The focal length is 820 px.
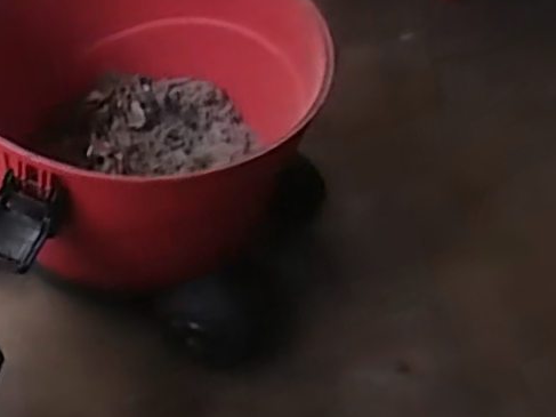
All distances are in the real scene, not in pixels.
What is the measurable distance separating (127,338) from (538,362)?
0.457 meters

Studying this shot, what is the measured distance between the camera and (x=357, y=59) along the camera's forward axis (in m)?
1.336

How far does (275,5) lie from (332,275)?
0.301 m

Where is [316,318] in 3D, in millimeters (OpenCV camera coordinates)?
(39, 117, 905)

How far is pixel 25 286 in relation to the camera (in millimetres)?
866

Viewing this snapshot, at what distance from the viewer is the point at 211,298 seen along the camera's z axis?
796mm

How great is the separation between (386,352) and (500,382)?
0.468 feet

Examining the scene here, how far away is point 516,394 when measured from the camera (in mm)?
963

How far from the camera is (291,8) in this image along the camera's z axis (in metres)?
0.831

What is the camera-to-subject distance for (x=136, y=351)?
833 millimetres

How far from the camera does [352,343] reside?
911 millimetres

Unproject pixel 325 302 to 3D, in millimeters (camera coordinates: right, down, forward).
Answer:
(49, 102, 926)

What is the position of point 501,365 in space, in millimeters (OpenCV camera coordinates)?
(241, 176, 985)

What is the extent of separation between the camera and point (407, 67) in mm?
1274

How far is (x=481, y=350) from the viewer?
998 millimetres

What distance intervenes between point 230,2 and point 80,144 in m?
0.225
